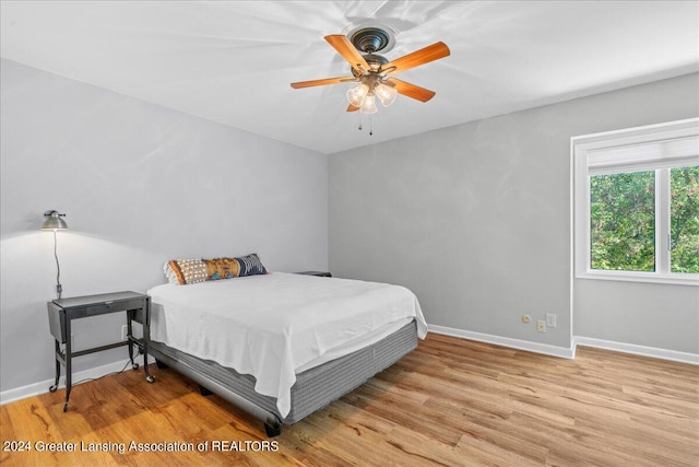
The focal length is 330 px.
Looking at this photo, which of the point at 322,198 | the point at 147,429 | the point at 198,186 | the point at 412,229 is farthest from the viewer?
the point at 322,198

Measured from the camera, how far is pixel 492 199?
365 centimetres

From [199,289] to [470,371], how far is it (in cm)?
247

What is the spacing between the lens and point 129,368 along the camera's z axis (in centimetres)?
298

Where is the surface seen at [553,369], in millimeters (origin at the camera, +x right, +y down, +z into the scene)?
(1818, 1209, 2938)

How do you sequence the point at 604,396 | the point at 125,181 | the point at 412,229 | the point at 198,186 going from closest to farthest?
the point at 604,396, the point at 125,181, the point at 198,186, the point at 412,229

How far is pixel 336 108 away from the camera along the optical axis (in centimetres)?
336

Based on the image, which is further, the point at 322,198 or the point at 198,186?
the point at 322,198

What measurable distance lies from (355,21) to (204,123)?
2303 mm

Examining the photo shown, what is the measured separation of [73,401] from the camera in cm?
237

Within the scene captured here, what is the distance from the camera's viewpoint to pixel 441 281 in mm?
4031

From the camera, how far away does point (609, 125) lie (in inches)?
119

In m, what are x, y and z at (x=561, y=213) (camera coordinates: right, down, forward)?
(2.08, -0.19, 3.23)

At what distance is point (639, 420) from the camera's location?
6.94 ft

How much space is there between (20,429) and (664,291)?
5242 mm

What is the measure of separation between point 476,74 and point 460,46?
0.50 meters

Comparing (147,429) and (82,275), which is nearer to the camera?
(147,429)

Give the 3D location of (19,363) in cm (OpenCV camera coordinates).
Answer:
(-244, 96, 243)

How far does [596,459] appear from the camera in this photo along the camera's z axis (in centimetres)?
176

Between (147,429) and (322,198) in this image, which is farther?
(322,198)

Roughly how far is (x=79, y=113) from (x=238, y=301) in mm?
2131

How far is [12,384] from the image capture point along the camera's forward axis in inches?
94.3

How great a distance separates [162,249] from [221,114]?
5.02ft
